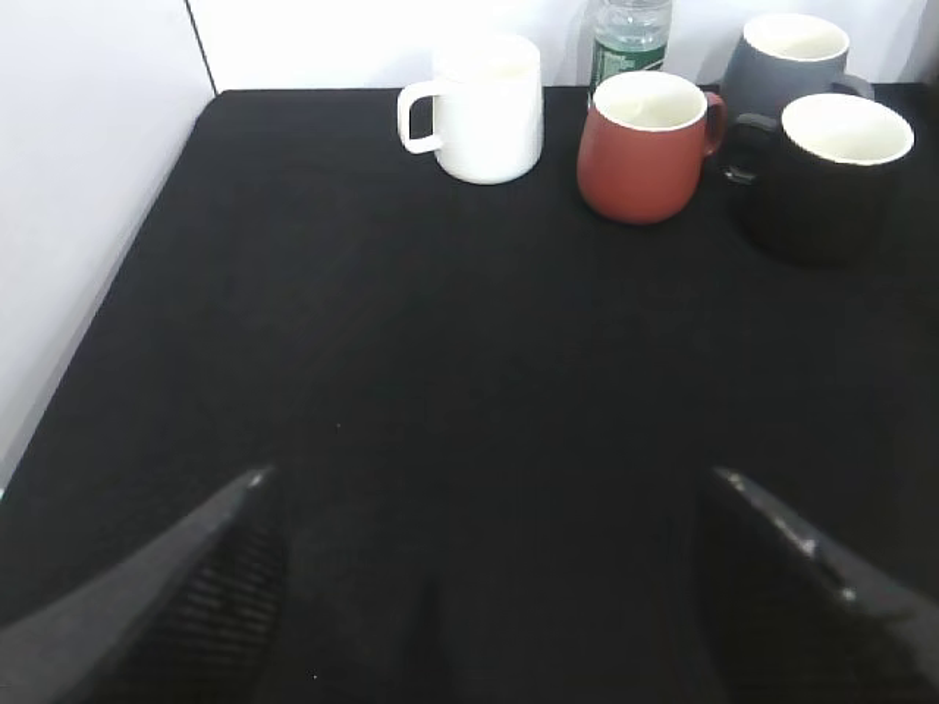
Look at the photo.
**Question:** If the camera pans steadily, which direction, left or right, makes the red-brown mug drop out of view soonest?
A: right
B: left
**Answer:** B

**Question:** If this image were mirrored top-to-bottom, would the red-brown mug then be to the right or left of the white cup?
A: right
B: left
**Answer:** A

